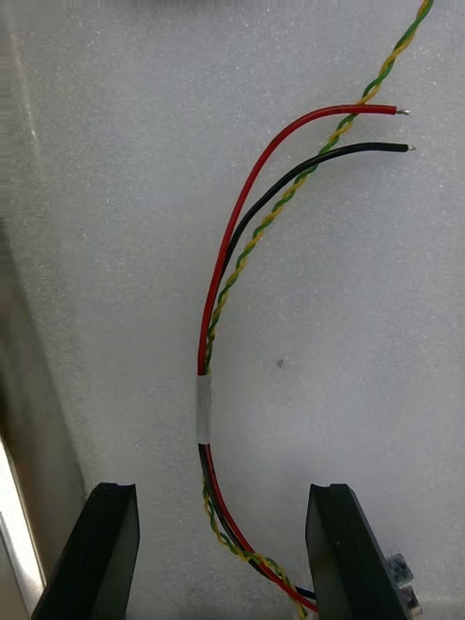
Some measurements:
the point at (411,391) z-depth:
11.9 centimeters
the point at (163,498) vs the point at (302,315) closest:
the point at (302,315)
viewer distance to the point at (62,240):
11.5 centimeters
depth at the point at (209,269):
11.5 centimeters
